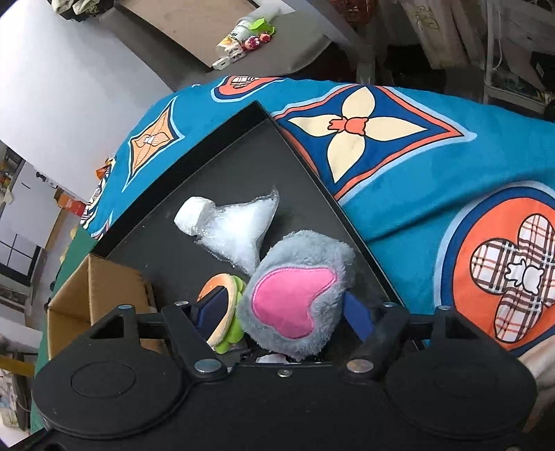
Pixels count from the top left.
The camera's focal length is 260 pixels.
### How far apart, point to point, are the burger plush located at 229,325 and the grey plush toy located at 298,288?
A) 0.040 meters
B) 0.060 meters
B)

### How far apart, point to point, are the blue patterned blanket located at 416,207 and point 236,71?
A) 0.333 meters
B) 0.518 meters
B)

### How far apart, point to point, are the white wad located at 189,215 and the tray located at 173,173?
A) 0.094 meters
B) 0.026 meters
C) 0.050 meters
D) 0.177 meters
A)

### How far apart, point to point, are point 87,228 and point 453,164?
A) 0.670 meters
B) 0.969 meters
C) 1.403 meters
A)

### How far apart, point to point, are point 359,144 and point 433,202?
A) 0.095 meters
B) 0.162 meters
A)

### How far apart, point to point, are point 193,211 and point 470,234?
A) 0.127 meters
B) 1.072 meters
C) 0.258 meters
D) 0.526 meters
C)

